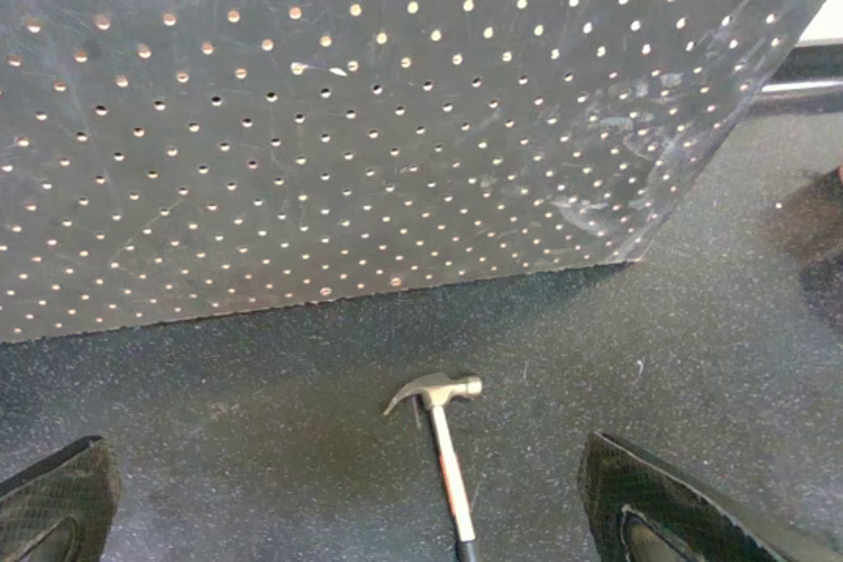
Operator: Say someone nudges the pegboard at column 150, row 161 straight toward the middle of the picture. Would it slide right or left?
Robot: right
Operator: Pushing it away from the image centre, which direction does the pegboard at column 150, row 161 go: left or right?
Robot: left
